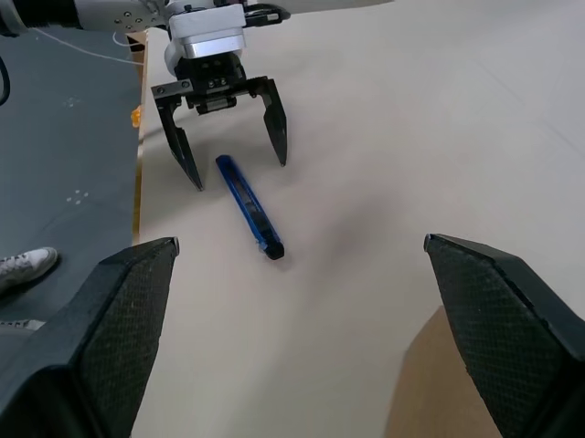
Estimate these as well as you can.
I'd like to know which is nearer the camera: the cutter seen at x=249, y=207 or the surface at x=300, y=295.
the surface at x=300, y=295
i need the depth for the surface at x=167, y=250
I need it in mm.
approximately 94 mm
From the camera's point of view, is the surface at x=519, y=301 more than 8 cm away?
no
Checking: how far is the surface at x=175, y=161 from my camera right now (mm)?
approximately 314 mm
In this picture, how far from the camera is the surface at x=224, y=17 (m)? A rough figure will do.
approximately 0.24 m
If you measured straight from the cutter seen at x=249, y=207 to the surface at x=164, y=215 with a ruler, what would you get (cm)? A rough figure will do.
approximately 7 cm
